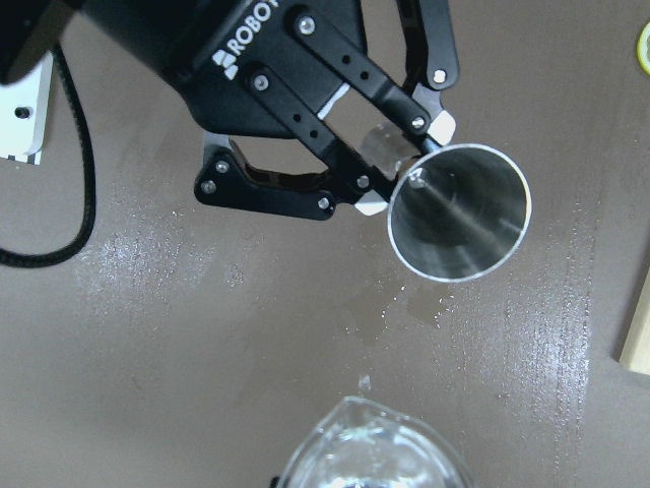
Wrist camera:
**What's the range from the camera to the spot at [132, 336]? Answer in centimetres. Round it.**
Its depth is about 47 centimetres.

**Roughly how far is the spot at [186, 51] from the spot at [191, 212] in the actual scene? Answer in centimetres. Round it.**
Somewhere around 30 centimetres.

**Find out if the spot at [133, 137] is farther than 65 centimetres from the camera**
No.

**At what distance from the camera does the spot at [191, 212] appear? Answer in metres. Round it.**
Depth: 0.45 metres.

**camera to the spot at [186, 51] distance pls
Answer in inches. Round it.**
Estimated at 6 inches.

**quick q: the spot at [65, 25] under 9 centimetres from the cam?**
No.

